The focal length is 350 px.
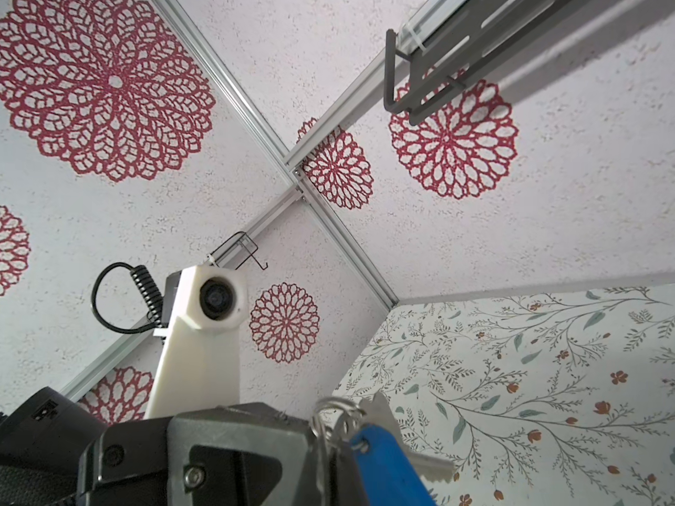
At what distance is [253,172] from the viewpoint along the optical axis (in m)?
0.824

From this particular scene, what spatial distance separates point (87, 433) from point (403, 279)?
2.420ft

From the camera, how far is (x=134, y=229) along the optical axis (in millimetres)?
682

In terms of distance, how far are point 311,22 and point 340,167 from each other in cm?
25.8

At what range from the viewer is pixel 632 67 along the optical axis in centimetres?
38.2

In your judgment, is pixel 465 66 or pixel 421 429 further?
pixel 421 429

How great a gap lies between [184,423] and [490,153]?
532 mm

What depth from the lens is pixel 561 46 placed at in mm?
409

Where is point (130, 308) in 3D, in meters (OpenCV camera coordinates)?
(-0.391, 0.100, 0.655)

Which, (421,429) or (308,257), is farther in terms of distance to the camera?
(308,257)

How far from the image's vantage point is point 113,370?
629 millimetres

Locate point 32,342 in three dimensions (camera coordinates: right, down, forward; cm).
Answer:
(-51.2, 14.1, 57.8)

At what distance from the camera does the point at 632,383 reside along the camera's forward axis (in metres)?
0.373

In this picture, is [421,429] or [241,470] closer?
[241,470]

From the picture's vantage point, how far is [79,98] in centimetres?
66.8

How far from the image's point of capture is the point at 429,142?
59.0 cm

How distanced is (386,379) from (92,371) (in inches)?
20.61
